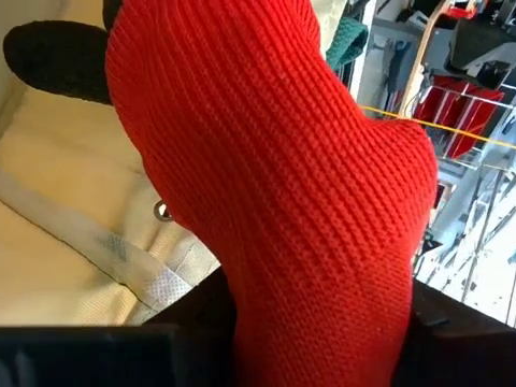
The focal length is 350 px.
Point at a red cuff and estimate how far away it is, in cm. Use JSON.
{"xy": [272, 160], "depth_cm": 5.9}
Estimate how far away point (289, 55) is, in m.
0.059
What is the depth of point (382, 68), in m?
3.267
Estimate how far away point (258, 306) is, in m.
0.059
